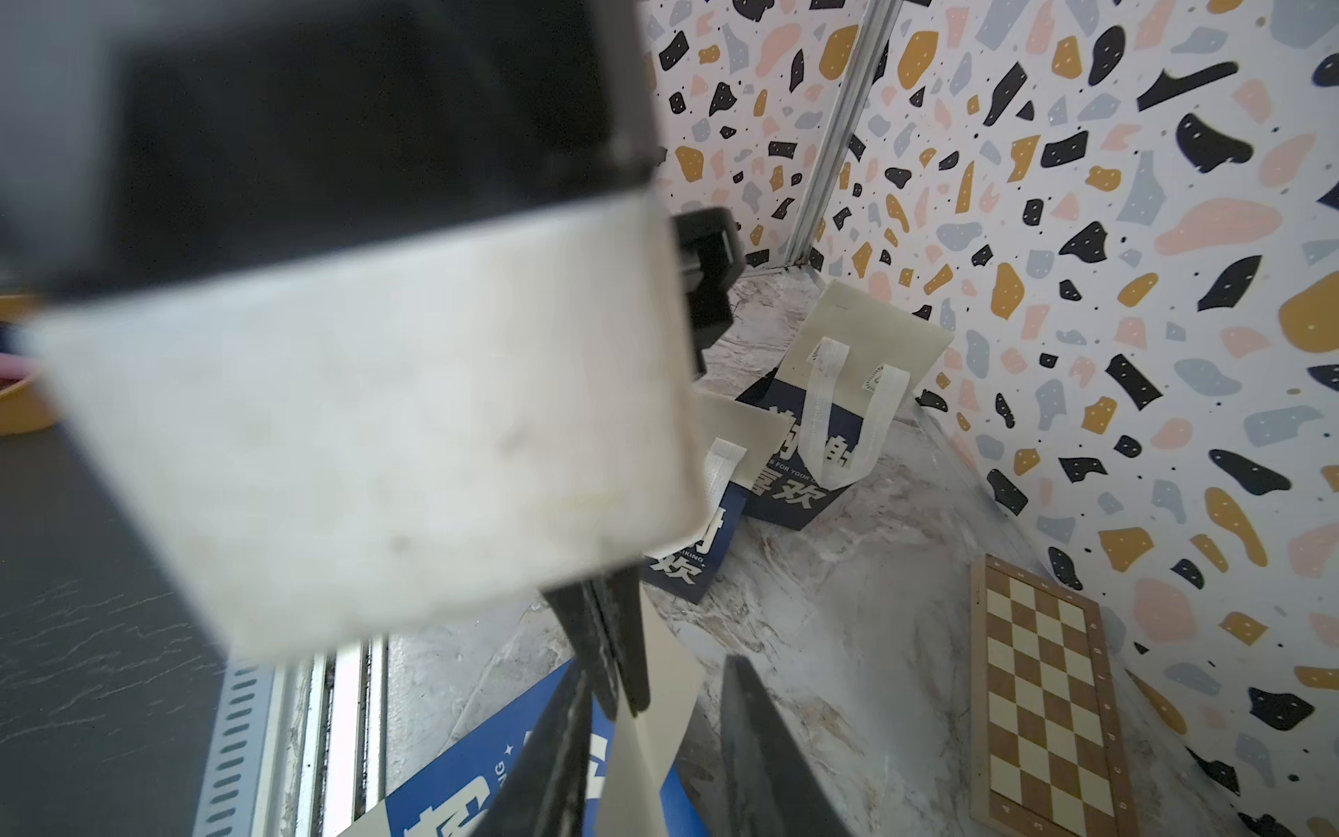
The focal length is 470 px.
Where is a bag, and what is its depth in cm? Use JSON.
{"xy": [862, 353], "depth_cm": 41.1}
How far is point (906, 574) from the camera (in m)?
0.54
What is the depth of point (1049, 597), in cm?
50.8
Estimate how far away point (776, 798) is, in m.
0.06
